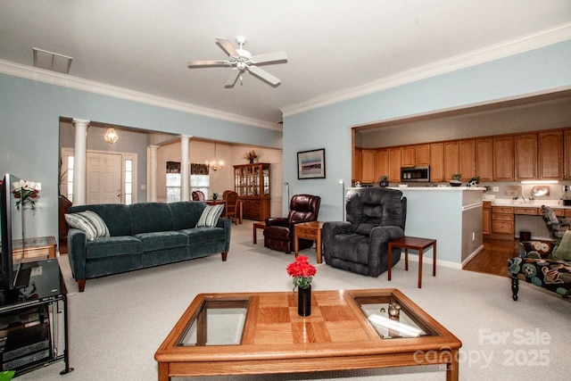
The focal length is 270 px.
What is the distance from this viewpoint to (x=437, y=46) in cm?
327

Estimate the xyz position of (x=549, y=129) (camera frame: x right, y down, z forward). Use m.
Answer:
(4.90, -1.13, 5.09)

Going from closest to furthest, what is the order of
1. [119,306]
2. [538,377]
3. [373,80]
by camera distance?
[538,377], [119,306], [373,80]

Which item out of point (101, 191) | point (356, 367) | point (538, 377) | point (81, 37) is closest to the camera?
point (356, 367)

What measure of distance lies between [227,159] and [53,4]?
770cm

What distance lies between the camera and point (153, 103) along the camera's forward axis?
5.13m

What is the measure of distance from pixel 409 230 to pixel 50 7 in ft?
16.4

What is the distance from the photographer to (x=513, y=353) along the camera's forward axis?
1.81 meters

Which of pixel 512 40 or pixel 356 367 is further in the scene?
pixel 512 40

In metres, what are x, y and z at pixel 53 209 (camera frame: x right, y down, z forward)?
(-3.46, 0.28, 4.09)

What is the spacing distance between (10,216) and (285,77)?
11.8 feet

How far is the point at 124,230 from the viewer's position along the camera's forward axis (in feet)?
12.3

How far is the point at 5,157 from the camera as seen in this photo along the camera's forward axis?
3.78m

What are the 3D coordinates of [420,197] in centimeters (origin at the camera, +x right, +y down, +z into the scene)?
(201, 11, 406)

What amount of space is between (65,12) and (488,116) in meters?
7.22

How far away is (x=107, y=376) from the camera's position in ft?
5.24

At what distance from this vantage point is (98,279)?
10.8ft

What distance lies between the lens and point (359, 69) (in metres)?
3.89

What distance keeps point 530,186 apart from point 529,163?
0.56 meters

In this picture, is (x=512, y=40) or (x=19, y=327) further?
(x=512, y=40)

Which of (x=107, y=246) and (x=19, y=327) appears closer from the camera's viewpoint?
(x=19, y=327)

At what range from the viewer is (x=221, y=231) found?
410 cm

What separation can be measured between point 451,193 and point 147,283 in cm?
406
